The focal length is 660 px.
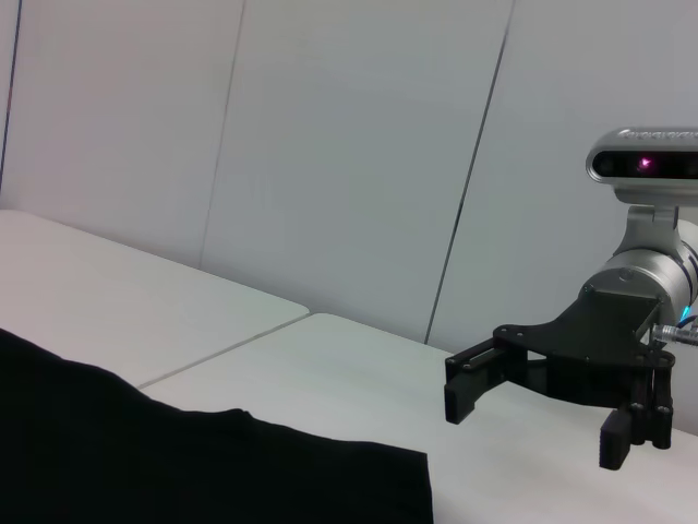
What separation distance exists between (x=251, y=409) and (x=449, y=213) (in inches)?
16.01

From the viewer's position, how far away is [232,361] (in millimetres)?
699

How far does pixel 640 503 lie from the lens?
0.580 metres

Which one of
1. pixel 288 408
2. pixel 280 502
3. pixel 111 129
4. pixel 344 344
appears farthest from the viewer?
pixel 111 129

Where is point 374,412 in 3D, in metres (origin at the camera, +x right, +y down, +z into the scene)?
(0.032, 0.144, 0.651)

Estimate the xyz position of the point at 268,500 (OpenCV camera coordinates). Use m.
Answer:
(-0.050, 0.161, 0.457)

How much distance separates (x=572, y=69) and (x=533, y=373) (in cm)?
52.6

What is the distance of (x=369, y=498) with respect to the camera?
483mm

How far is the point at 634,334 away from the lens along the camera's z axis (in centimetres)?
38.8

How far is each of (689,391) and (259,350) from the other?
0.512 metres

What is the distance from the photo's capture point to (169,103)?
99.4 cm

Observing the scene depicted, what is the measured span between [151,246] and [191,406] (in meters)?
0.517

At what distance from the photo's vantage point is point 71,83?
1047mm

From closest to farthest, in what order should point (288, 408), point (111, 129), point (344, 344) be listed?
point (288, 408)
point (344, 344)
point (111, 129)

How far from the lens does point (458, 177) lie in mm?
863

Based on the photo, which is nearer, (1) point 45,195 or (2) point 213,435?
(2) point 213,435

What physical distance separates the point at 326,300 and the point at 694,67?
0.538 metres

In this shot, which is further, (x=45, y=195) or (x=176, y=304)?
(x=45, y=195)

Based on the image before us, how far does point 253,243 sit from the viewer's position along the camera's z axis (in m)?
0.983

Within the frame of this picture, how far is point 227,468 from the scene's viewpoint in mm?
484

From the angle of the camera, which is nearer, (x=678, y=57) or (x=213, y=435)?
(x=213, y=435)

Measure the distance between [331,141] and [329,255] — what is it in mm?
160

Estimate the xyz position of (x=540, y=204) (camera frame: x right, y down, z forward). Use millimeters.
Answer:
(248, -76, 833)
